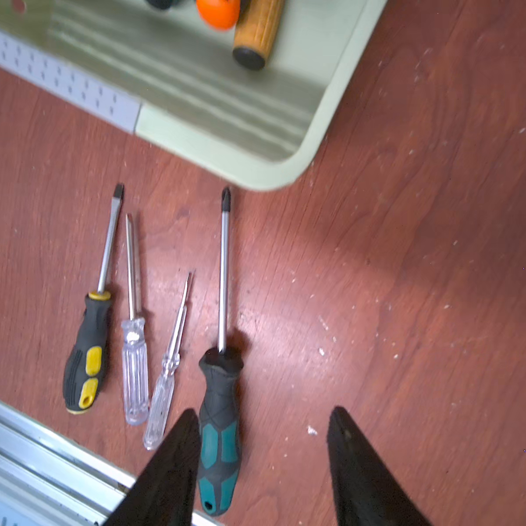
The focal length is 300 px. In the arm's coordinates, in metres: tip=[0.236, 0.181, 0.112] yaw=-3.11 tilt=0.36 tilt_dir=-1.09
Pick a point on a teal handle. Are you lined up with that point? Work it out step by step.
Teal handle: pixel (219, 432)
Spot straight below the gripper: (296, 318)
Error right in the image ≈ -0.046 m
Error up in the image ≈ -0.067 m
Image right, in the arm's axes = (cos(yaw), sin(yaw)) = (cos(-3.11), sin(-3.11)) = (-1.000, -0.032)
Image up, in the arm's axes = (-sin(yaw), cos(yaw)) = (0.032, -1.000)
Move = error right × image right + error up × image up = -0.046 × (-1.000, -0.032) + (-0.067) × (0.032, -1.000) = (0.044, 0.068) m
New position = tip + move = (0.236, 0.181) + (0.044, 0.068) = (0.280, 0.249) m
Length of the move = √(0.044² + 0.068²) = 0.081 m
Lined up (within 0.02 m)? 0.081 ≥ 0.02, so no
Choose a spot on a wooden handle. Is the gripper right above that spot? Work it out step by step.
Wooden handle: pixel (256, 27)
Spot straight below the gripper: (296, 318)
Error right in the image ≈ -0.020 m
Error up in the image ≈ 0.153 m
Image right, in the arm's axes = (cos(yaw), sin(yaw)) = (cos(-3.11), sin(-3.11)) = (-1.000, -0.032)
Image up, in the arm's axes = (-sin(yaw), cos(yaw)) = (0.032, -1.000)
Move = error right × image right + error up × image up = -0.020 × (-1.000, -0.032) + 0.153 × (0.032, -1.000) = (0.025, -0.152) m
New position = tip + move = (0.236, 0.181) + (0.025, -0.152) = (0.261, 0.029) m
Length of the move = √(0.025² + (-0.152)²) = 0.154 m
Lined up (within 0.02 m)? 0.154 ≥ 0.02, so no
